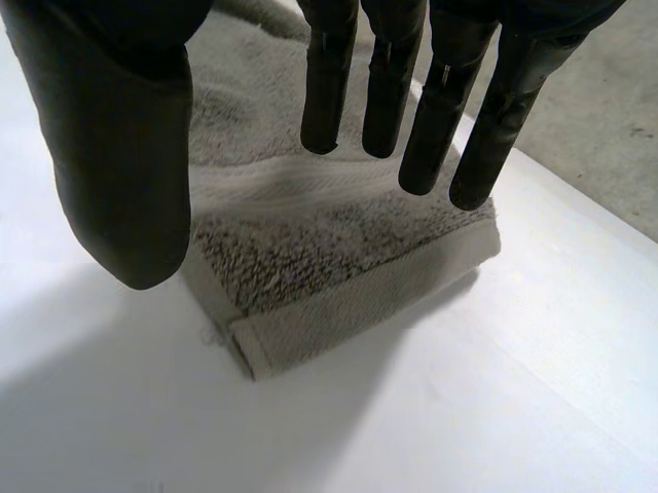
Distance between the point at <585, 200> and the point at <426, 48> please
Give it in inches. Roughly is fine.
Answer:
around 14 inches
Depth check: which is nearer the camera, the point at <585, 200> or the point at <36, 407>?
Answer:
the point at <36, 407>
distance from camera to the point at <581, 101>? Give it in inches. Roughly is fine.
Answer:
around 23 inches
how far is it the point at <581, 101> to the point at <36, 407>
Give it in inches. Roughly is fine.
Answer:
around 28 inches
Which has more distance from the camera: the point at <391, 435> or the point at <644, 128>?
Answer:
the point at <644, 128>
